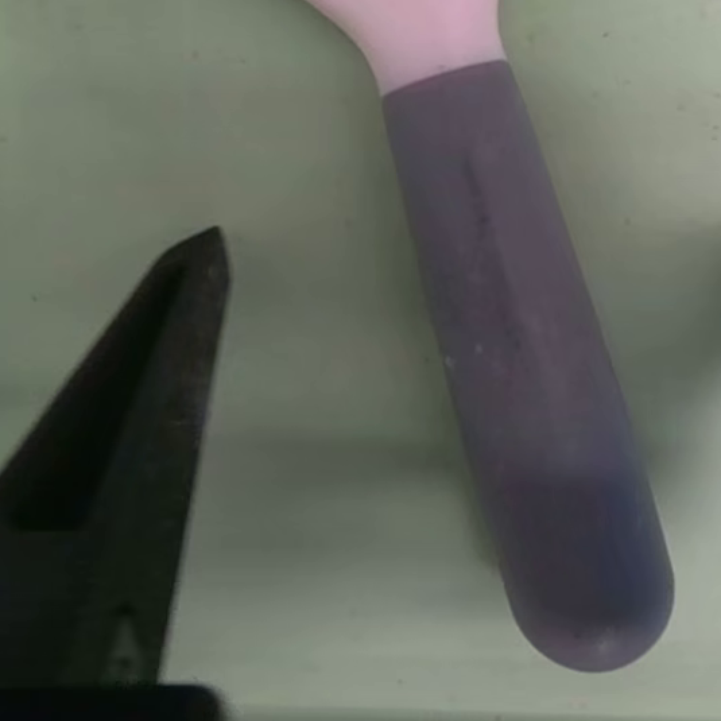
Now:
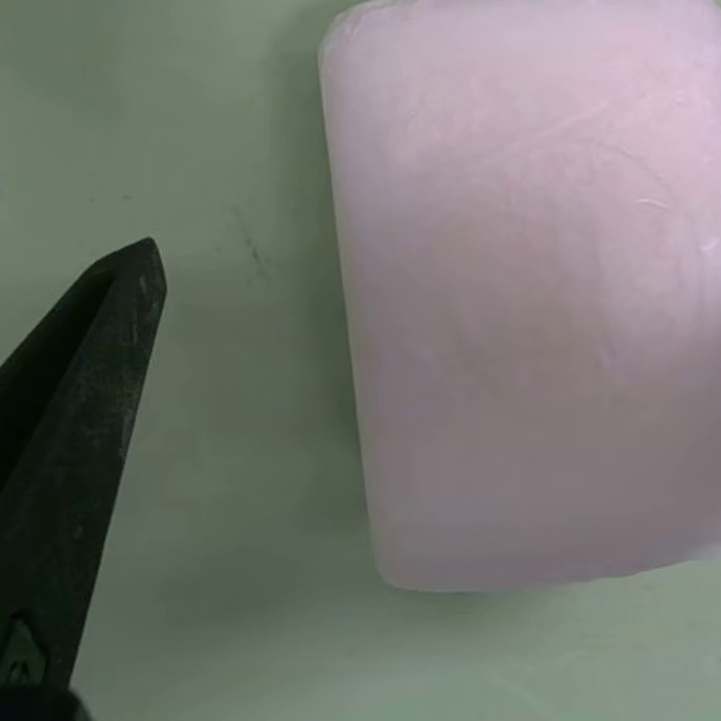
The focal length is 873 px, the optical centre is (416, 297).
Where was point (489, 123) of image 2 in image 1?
out of view
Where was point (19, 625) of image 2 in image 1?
on the gripper
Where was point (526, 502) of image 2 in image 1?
out of view
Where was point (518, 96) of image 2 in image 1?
out of view
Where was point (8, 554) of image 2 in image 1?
on the gripper
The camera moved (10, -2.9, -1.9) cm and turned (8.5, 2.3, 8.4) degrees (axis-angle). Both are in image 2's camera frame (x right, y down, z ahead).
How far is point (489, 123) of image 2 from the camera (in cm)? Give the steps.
Same point in image 1: out of view, so can't triangulate
Estimated depth ≈ 12.0 cm
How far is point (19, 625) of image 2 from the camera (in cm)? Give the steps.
Same point in image 1: it moves with the camera, so can't triangulate
Estimated depth ≈ 7.5 cm
